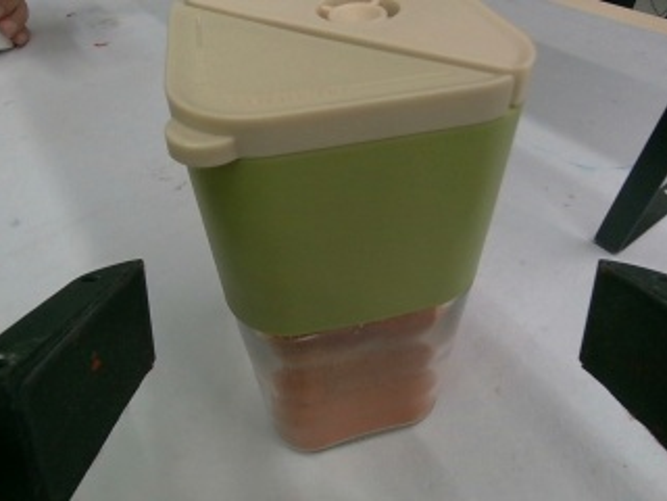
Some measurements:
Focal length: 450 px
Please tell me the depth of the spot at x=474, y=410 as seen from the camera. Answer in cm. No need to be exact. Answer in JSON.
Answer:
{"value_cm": 16}
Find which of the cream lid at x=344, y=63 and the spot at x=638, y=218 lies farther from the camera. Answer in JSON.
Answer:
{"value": "spot at x=638, y=218"}
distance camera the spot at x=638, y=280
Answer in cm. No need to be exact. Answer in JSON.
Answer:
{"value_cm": 8}
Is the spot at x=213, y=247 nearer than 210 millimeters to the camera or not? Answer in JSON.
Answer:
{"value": true}
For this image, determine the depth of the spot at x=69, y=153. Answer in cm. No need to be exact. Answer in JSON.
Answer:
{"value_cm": 28}
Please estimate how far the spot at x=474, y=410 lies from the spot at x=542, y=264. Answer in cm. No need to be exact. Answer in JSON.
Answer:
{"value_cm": 8}
